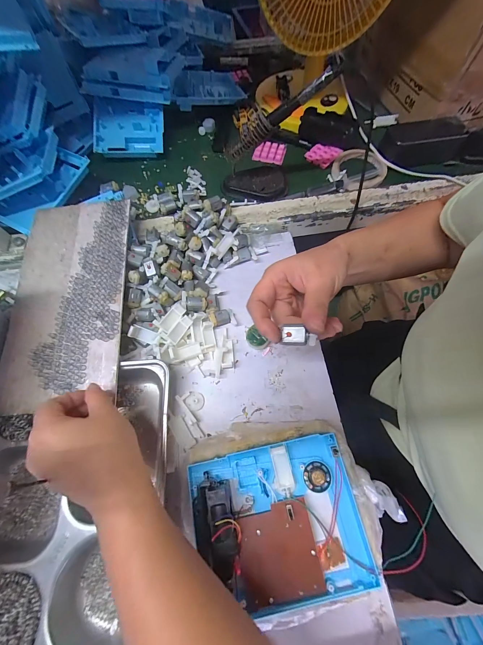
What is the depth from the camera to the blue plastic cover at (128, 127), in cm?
48.0
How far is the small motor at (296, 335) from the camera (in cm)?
22.3
